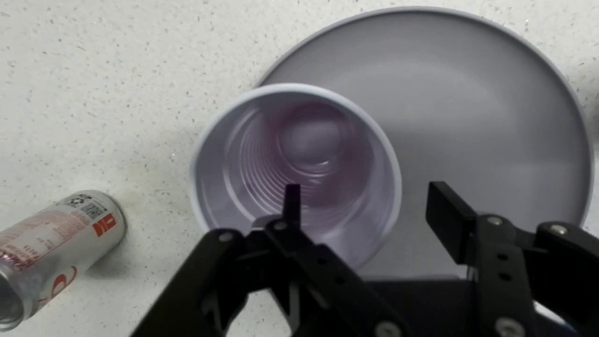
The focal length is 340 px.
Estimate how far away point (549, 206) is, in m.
0.254
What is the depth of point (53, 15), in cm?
25.6
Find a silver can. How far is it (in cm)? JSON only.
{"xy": [54, 244], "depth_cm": 23.3}
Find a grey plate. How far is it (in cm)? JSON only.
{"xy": [469, 99], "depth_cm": 24.0}
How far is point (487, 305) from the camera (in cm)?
7.5
